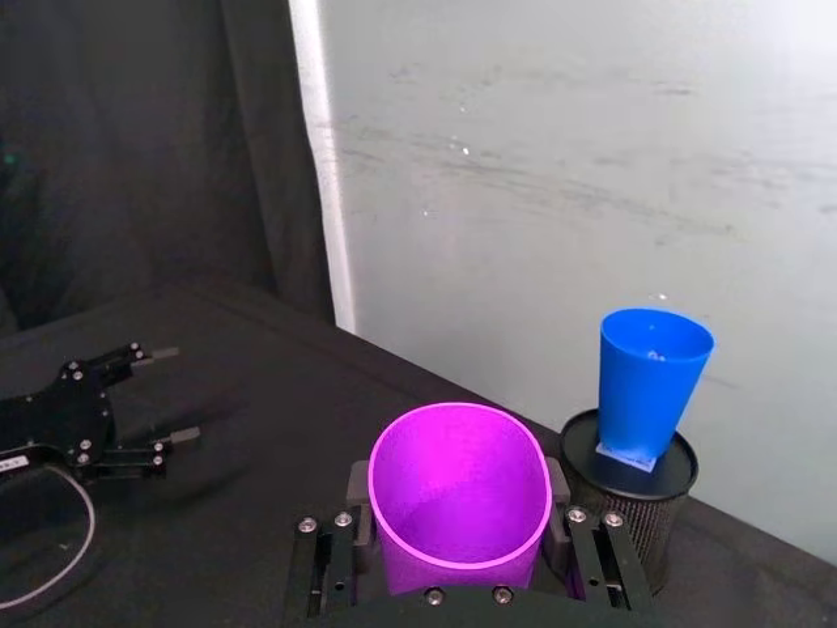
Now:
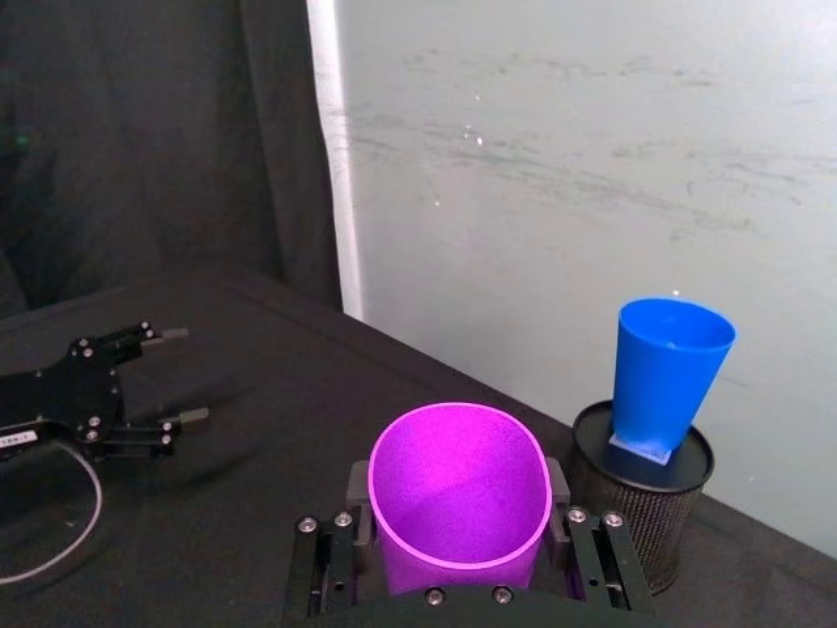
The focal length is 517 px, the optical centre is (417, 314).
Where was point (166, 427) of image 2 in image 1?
[158, 447]
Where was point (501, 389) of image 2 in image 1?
[494, 396]
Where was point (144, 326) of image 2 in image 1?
[134, 347]
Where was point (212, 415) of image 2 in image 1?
[203, 434]
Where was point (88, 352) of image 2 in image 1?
[78, 375]
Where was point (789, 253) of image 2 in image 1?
[770, 256]
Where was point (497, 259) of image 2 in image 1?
[486, 268]
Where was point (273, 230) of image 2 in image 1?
[264, 244]
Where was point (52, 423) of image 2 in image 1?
[44, 447]
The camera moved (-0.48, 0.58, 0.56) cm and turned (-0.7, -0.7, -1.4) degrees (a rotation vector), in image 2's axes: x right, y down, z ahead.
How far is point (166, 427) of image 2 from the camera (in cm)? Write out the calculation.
Match in image 1: (158, 447)
Lens distortion: small
Corrected for the turn = (158, 447) rotated by (0.7, 0.7, 1.4) degrees = (164, 433)
Disparity in y = 433 − 427 = 6 px, too small to triangulate
Depth ≈ 33.9 cm
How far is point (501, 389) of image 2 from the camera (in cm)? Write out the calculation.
Match in image 1: (494, 396)
Lens distortion: small
Corrected for the turn = (494, 396) rotated by (0.7, 0.7, 1.4) degrees = (498, 392)
Disparity in x = 498 − 501 = -3 px, too small to triangulate
Depth ≈ 92.1 cm
